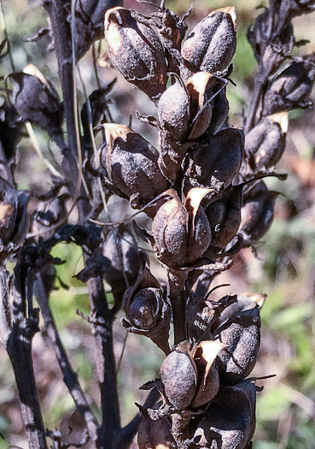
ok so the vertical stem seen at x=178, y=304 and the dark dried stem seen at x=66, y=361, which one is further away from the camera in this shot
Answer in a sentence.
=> Of the pair the vertical stem seen at x=178, y=304 and the dark dried stem seen at x=66, y=361, the one farther out is the dark dried stem.
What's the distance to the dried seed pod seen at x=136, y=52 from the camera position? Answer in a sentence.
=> By my estimate, the dried seed pod seen at x=136, y=52 is 11.8 centimetres from the camera.
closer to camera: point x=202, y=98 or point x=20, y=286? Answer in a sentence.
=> Looking at point x=202, y=98 and point x=20, y=286, what sits nearer the lens is point x=202, y=98.
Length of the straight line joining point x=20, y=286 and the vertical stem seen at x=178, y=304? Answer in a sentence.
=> The estimated distance from the vertical stem seen at x=178, y=304 to point x=20, y=286 is 3.2 centimetres.
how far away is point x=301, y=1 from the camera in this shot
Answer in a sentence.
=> The distance between the lens and point x=301, y=1 is 15.0 centimetres.
